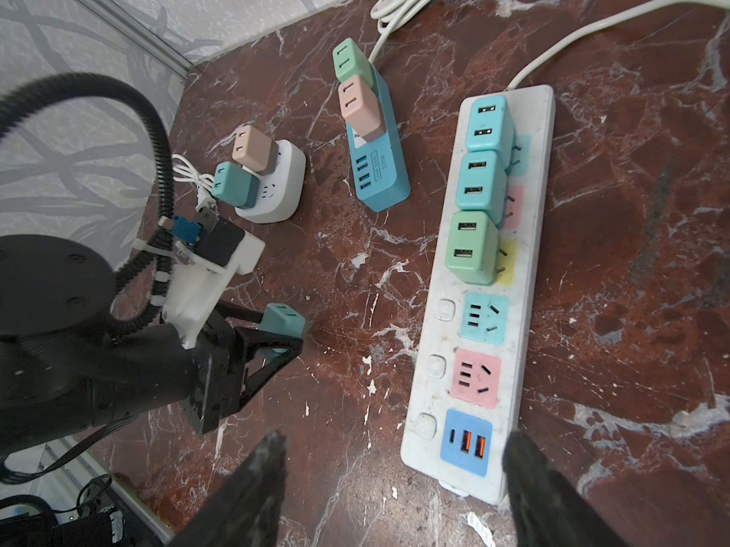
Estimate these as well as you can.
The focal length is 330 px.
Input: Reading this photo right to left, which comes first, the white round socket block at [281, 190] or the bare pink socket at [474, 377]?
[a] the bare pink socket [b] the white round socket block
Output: a
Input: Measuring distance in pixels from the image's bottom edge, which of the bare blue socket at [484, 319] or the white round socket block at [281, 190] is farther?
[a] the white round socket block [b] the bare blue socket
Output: a
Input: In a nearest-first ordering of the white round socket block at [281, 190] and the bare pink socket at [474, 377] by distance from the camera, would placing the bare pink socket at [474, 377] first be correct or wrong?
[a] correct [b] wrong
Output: a
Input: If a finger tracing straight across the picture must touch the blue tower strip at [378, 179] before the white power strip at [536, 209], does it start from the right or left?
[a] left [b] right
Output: a
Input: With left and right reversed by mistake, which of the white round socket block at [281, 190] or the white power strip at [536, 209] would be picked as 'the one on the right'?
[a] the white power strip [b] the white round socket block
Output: b
